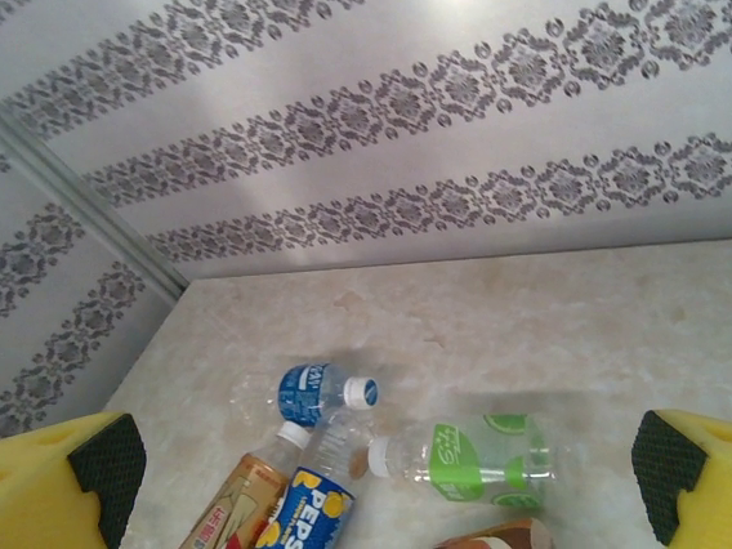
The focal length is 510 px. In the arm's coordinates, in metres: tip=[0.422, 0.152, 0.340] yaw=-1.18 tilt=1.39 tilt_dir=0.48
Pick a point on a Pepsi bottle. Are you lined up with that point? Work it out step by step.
Pepsi bottle: pixel (307, 510)
Spot straight below the gripper: below the picture
Offset right in the picture ≈ -0.201 m
Offset up in the picture ≈ 0.137 m
Picture right, in the arm's axes = (cos(yaw), sin(yaw)) = (cos(-1.18), sin(-1.18)) = (0.381, -0.925)
Picture up, in the arm's axes = (-sin(yaw), cos(yaw)) = (0.925, 0.381)
Move = offset right × picture right + offset up × picture up = -0.201 × (0.381, -0.925) + 0.137 × (0.925, 0.381) = (0.050, 0.238) m
Target = tip + move = (0.422, 0.152) + (0.050, 0.238) = (0.472, 0.390) m
Length of the move = √(0.050² + 0.238²) = 0.243 m
Lined up (within 0.02 m)? 0.243 ≥ 0.02, so no
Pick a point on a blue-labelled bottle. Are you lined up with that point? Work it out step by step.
Blue-labelled bottle: pixel (311, 391)
Spot straight below the gripper: below the picture
Offset right in the picture ≈ -0.207 m
Offset up in the picture ≈ 0.249 m
Picture right, in the arm's axes = (cos(yaw), sin(yaw)) = (cos(-1.18), sin(-1.18)) = (0.381, -0.925)
Picture up, in the arm's axes = (-sin(yaw), cos(yaw)) = (0.925, 0.381)
Move = offset right × picture right + offset up × picture up = -0.207 × (0.381, -0.925) + 0.249 × (0.925, 0.381) = (0.151, 0.286) m
Target = tip + move = (0.422, 0.152) + (0.151, 0.286) = (0.573, 0.438) m
Length of the move = √(0.151² + 0.286²) = 0.323 m
Lined up (within 0.02 m)? 0.323 ≥ 0.02, so no
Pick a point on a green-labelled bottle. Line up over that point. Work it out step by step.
Green-labelled bottle: pixel (471, 455)
Spot straight below the gripper: below the picture
Offset right in the picture ≈ -0.061 m
Offset up in the picture ≈ 0.145 m
Picture right, in the arm's axes = (cos(yaw), sin(yaw)) = (cos(-1.18), sin(-1.18)) = (0.381, -0.925)
Picture up, in the arm's axes = (-sin(yaw), cos(yaw)) = (0.925, 0.381)
Move = offset right × picture right + offset up × picture up = -0.061 × (0.381, -0.925) + 0.145 × (0.925, 0.381) = (0.111, 0.112) m
Target = tip + move = (0.422, 0.152) + (0.111, 0.112) = (0.533, 0.264) m
Length of the move = √(0.111² + 0.112²) = 0.158 m
Already lined up (within 0.02 m)? 0.158 ≥ 0.02, so no
